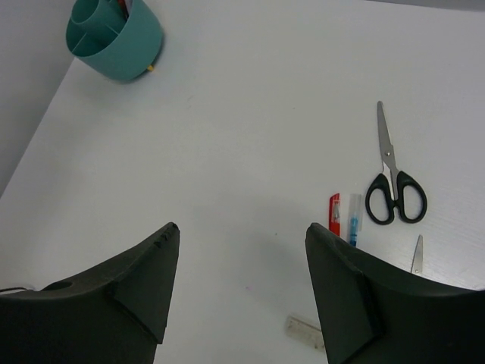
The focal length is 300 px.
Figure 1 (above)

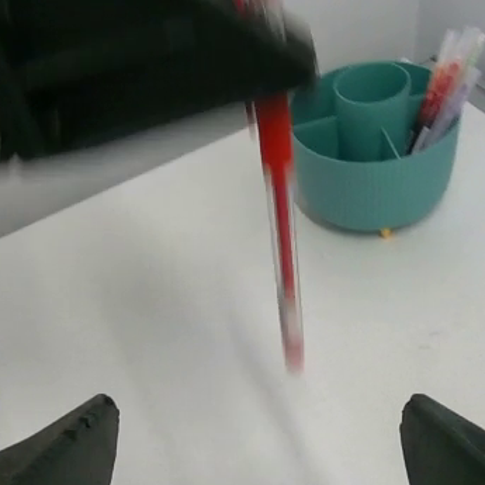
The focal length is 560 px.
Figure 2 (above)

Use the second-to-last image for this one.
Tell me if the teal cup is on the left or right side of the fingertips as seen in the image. left
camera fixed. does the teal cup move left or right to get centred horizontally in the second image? left
